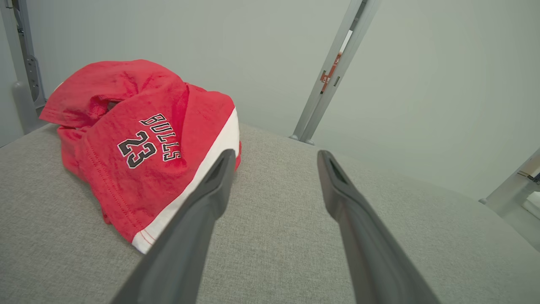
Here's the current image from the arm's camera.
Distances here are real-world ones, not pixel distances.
d(the point at (47, 205), the point at (471, 239)):
64.8 centimeters
depth reading for the point at (47, 205):
19.0 centimeters
distance from camera to the point at (336, 40):
63.0 centimeters
